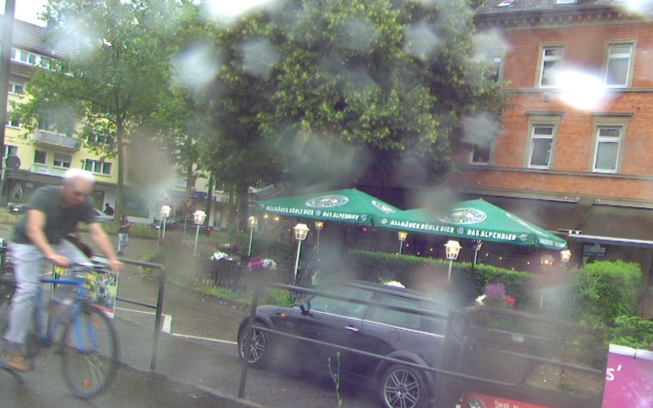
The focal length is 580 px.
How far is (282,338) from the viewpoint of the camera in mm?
7731

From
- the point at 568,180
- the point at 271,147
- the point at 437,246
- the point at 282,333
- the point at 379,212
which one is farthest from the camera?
the point at 437,246

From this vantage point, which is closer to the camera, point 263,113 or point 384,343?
point 384,343

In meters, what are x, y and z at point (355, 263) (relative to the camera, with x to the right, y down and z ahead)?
(1.08, 2.14, 21.42)

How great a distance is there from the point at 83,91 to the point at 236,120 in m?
17.1

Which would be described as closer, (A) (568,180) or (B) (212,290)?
(B) (212,290)

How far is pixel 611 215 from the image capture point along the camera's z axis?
22007mm

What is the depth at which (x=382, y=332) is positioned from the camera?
21.9 ft

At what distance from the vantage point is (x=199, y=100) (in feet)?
70.6

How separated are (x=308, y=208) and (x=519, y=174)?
12977 mm

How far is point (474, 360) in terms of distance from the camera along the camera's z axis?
6.74 m

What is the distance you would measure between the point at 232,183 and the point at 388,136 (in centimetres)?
646

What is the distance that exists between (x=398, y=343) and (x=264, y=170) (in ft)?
52.0

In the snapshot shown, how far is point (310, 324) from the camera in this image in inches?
285

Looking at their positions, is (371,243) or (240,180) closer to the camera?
(240,180)

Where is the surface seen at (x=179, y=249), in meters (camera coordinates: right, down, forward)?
(-4.46, 1.37, 18.34)

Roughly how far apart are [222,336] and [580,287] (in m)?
7.01

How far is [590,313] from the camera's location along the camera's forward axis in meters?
11.7

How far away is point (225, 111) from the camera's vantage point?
2135 centimetres

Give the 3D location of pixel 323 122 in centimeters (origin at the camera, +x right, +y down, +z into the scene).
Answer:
(-4, -244, 1855)

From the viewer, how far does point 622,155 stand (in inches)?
896

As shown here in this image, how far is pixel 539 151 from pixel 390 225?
62.6 ft

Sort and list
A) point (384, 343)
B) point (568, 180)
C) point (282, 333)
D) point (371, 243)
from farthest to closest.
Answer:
point (371, 243) > point (568, 180) > point (282, 333) > point (384, 343)
